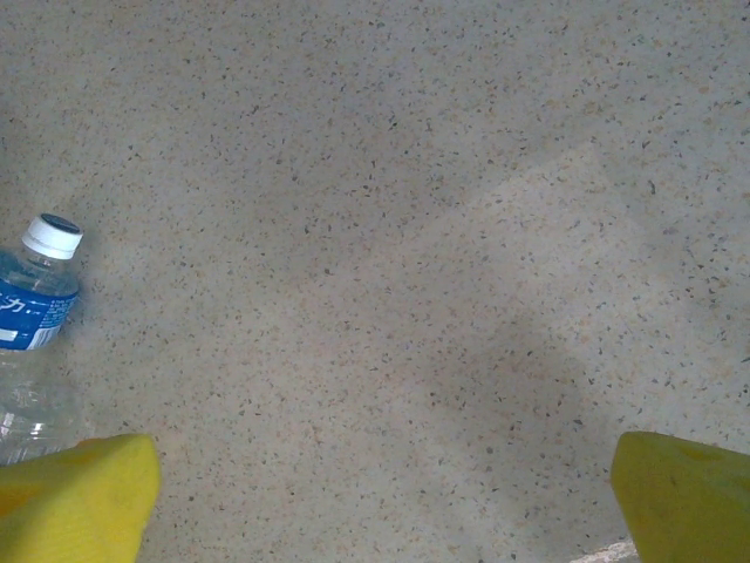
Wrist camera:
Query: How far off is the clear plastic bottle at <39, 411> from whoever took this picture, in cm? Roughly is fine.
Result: Roughly 30 cm.
